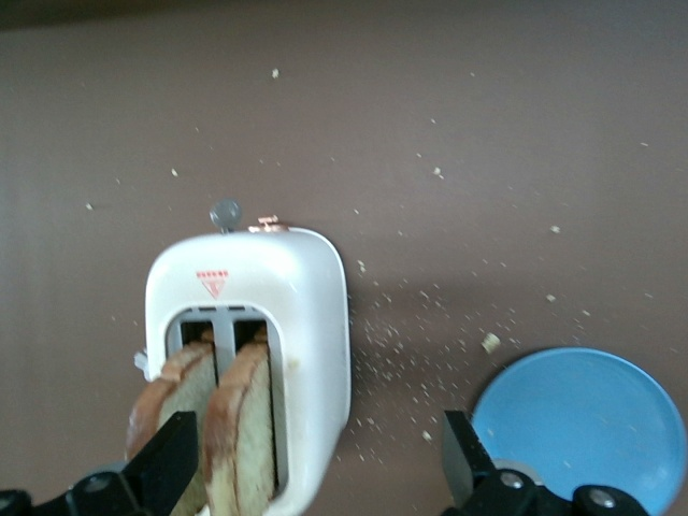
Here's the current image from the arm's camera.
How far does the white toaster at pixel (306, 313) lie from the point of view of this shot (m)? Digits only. 0.297
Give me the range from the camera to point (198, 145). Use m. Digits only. 0.460
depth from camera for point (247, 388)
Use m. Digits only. 0.255
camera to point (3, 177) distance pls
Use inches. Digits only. 19.5
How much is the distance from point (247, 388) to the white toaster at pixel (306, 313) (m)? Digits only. 0.067
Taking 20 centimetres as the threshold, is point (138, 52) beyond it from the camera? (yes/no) Yes
